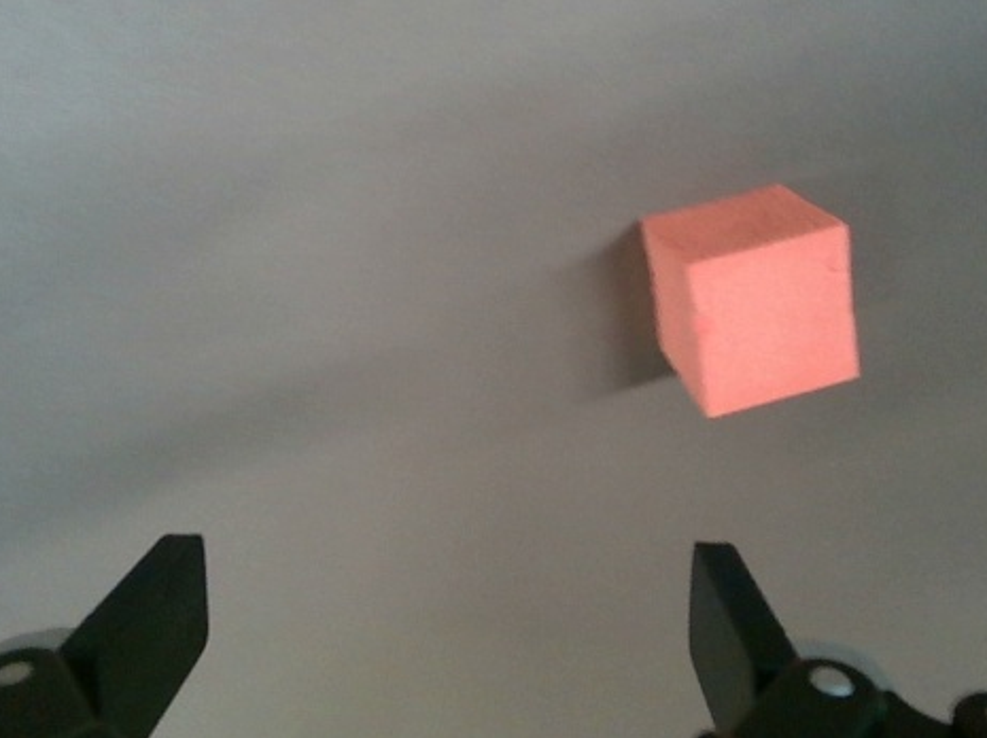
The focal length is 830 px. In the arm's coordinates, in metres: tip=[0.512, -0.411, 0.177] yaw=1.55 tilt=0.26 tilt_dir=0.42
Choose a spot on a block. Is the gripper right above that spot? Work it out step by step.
Block: at (752, 268)
Where the gripper would land: (425, 291)
Offset right in the image ≈ 0.113 m
Offset up in the image ≈ 0.023 m
Image right, in the arm's axes = (cos(yaw), sin(yaw)) = (cos(1.55), sin(1.55)) = (0.021, 1.000)
Image up, in the arm's axes = (-sin(yaw), cos(yaw)) = (-1.000, 0.021)
Move = offset right × image right + offset up × image up = 0.113 × (0.021, 1.000) + 0.023 × (-1.000, 0.021) = (-0.021, 0.113) m
New position = tip + move = (0.512, -0.411) + (-0.021, 0.113) = (0.491, -0.298) m
Length of the move = √((-0.021)² + 0.113²) = 0.115 m
Lined up (within 0.02 m)? 0.115 ≥ 0.02, so no
